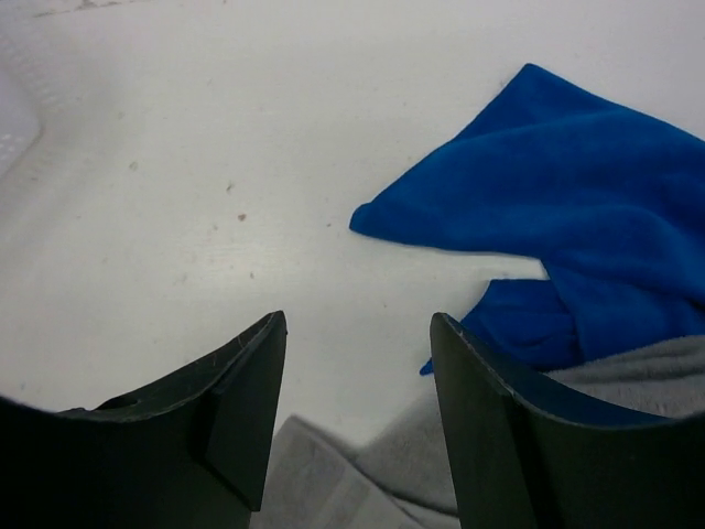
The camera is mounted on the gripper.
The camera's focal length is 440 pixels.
Find: distance between gripper tips and the grey towel at pixel <657, 379>.
A) 11.4 centimetres
B) 23.5 centimetres
Answer: B
Measure the gap from the fingertips to the blue cloth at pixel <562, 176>.
A) 10.8 centimetres
B) 21.2 centimetres
Answer: B
